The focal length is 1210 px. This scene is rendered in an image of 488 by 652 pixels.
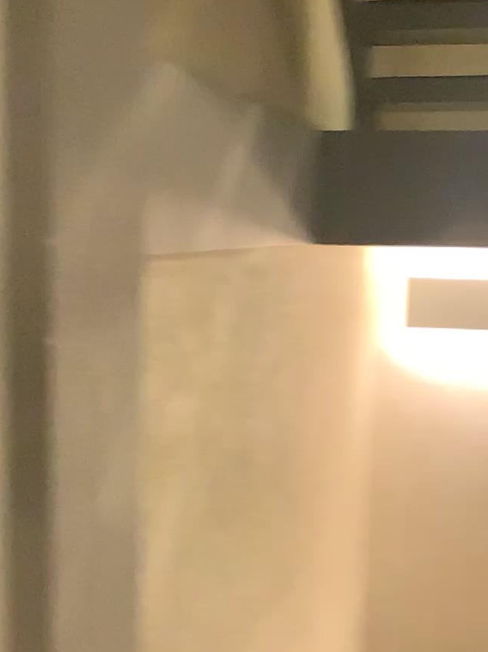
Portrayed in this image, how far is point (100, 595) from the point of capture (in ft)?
6.36

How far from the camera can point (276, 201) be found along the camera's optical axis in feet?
9.99

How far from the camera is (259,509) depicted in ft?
10.4

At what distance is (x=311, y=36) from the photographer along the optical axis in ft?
11.2

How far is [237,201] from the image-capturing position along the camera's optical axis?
2671 millimetres

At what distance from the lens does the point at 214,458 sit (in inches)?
109

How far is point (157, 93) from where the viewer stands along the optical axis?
6.97 ft

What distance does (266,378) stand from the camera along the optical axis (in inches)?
129

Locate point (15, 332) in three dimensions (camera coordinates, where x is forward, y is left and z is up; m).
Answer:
(1.73, 0.33, -0.01)

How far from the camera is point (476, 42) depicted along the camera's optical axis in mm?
3543
